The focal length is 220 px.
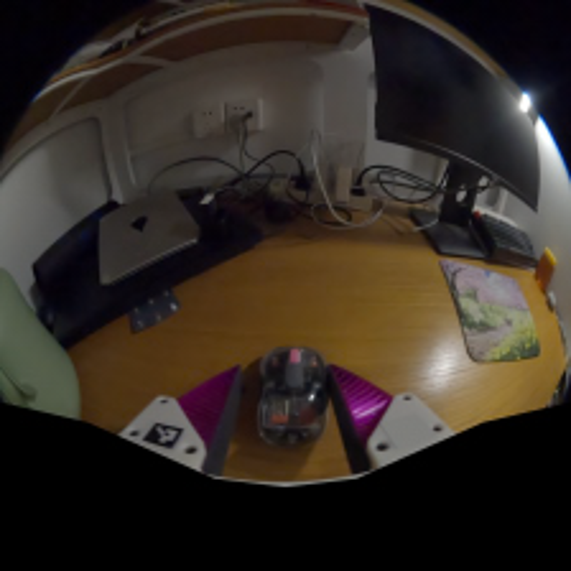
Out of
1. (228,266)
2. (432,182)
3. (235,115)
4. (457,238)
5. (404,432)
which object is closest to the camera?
(404,432)

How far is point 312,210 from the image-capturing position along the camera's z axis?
17.98 inches

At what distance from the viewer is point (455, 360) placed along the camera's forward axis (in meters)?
0.20

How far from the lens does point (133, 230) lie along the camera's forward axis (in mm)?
316

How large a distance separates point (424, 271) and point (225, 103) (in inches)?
22.01

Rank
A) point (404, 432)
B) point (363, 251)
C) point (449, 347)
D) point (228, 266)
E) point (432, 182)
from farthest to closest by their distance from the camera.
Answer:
point (432, 182) > point (363, 251) > point (228, 266) > point (449, 347) > point (404, 432)

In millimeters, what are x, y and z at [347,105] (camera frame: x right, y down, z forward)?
(148, -427, 384)

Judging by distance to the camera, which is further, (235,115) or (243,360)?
(235,115)

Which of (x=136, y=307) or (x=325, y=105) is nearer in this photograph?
(x=136, y=307)

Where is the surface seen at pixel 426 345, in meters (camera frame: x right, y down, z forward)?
(0.167, 0.072, 0.218)

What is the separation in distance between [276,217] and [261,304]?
22.1 centimetres

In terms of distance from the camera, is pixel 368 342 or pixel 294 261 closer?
pixel 368 342

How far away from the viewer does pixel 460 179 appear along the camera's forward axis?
33.5 cm

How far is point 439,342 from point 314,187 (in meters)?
0.39

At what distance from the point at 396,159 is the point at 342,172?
0.818 feet

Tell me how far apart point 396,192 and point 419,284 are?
352mm

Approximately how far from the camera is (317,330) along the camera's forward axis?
9.59 inches

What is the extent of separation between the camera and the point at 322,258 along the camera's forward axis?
33.7 cm

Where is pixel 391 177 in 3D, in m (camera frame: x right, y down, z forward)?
(0.291, -0.297, 0.514)

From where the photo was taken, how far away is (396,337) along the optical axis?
230 millimetres

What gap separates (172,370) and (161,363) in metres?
0.02

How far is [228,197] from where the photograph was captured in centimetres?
51.1

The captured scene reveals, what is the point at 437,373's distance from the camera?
0.19m
